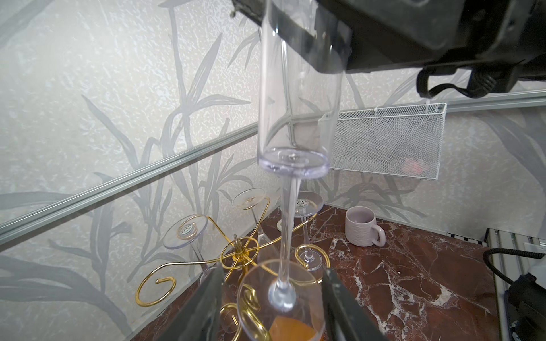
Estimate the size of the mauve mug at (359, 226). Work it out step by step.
Physical span ≈ 10.3 cm
Opposite edges: (345, 226), (379, 226)
Span in pixels = 379 - 345 = 34 px
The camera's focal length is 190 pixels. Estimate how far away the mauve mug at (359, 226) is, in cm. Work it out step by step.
Depth = focal length × physical span / span in pixels = 190 × 10.3 / 34 = 57.6 cm
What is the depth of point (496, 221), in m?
0.57
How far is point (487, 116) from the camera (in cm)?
49.6
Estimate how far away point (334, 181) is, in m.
0.89
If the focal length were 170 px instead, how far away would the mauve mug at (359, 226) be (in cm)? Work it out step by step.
Depth = focal length × physical span / span in pixels = 170 × 10.3 / 34 = 51.5 cm
